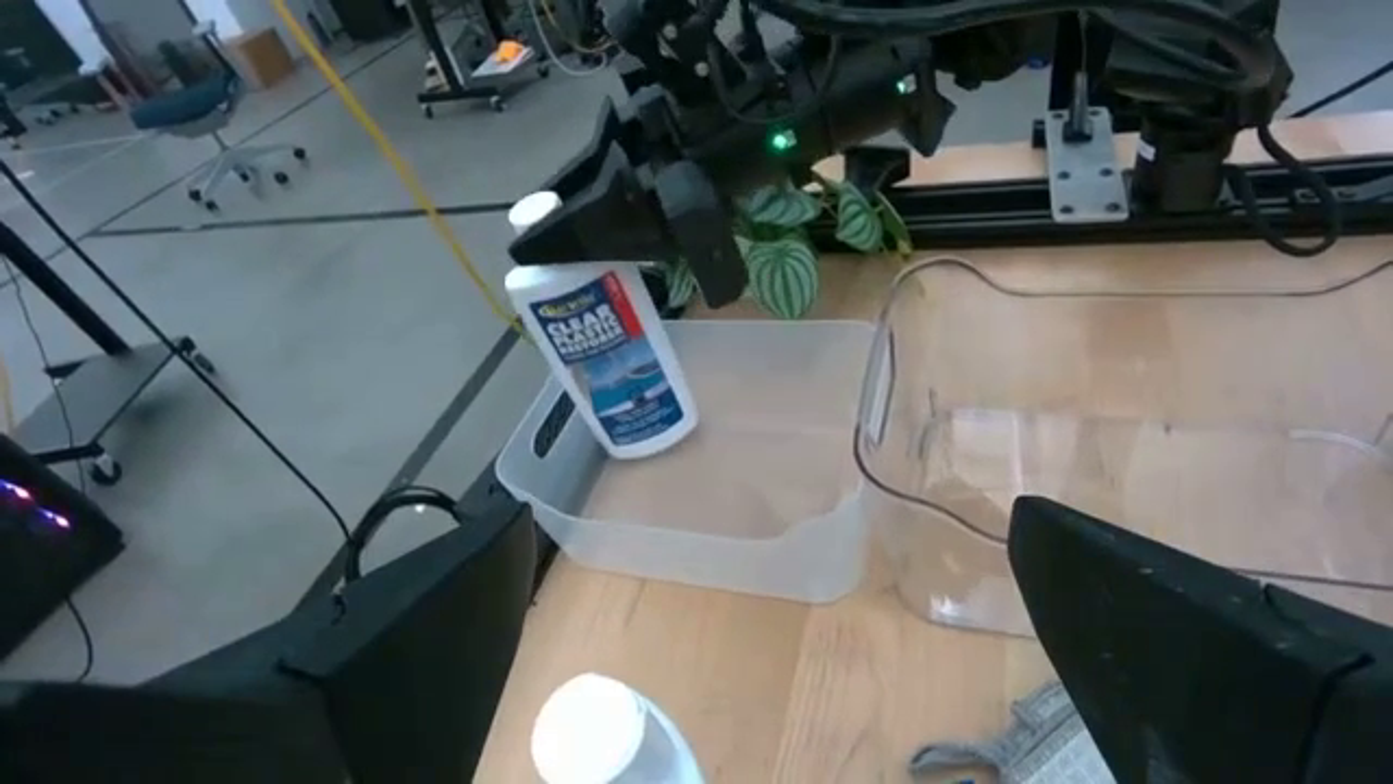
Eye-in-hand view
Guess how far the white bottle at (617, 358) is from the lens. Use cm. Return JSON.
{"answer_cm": 40.5}

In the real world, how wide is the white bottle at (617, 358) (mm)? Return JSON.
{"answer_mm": 67}

